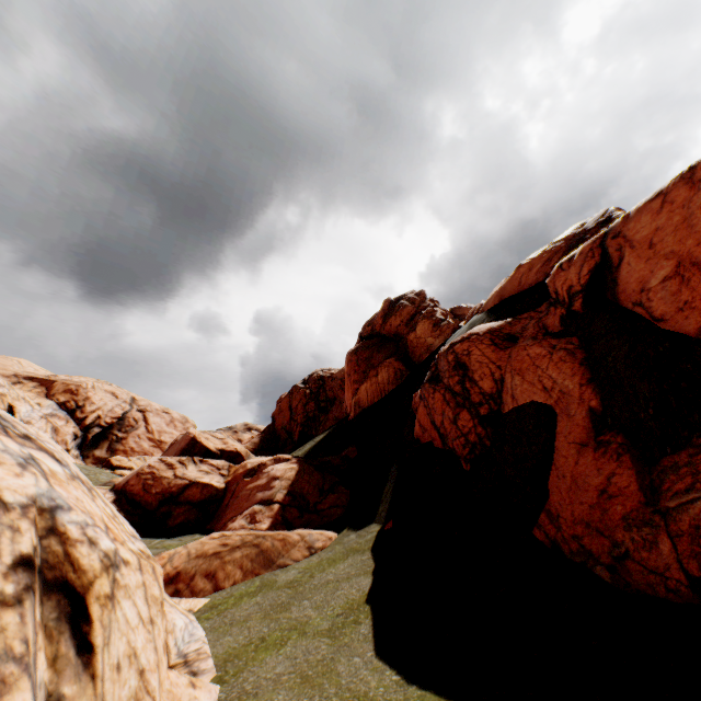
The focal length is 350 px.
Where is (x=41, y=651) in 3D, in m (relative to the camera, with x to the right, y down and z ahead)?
(-2.92, 2.84, 3.31)

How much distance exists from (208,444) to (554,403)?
23739mm

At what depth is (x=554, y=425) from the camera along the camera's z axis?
9.52 metres

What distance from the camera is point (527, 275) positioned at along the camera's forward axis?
14.7 meters

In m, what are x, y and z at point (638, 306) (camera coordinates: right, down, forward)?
(7.25, -1.12, 8.84)

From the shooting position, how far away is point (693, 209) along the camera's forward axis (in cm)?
759

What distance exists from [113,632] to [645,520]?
8956mm

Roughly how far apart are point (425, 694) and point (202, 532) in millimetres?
17118

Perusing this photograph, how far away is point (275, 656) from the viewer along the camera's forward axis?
7297 mm

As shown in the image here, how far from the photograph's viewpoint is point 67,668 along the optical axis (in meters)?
3.59

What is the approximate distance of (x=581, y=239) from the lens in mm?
13930

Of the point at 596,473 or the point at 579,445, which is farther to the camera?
the point at 579,445

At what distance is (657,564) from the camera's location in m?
6.41

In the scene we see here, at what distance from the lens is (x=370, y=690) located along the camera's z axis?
19.7 ft

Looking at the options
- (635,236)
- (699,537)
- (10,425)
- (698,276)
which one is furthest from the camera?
(635,236)

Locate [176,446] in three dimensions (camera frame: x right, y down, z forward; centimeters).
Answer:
(-1268, 700, 2559)

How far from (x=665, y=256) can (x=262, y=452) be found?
45800 millimetres

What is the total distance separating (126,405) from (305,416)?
37934 mm

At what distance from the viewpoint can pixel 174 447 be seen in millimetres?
26000

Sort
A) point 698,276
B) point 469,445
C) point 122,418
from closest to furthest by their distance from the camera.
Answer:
1. point 698,276
2. point 469,445
3. point 122,418

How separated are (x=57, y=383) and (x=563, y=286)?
6926 centimetres

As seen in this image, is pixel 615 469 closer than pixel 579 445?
Yes
